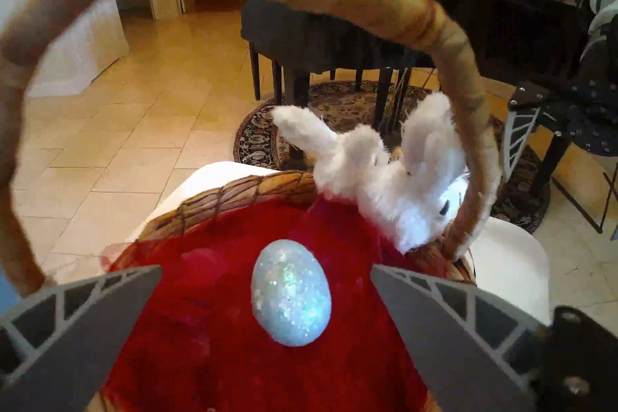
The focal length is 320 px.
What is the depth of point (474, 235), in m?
0.171
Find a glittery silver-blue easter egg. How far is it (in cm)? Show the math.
Location: (291, 295)
Edge pixels: (291, 240), (291, 346)
Apparent size = 346 − 240 = 106 px
Physical size ≈ 5.2 cm
Depth = focal length × physical size ÷ apparent size = 320 × 5.2 ÷ 106 = 15.7 cm
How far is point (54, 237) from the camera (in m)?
1.420
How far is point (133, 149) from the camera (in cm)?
194.0
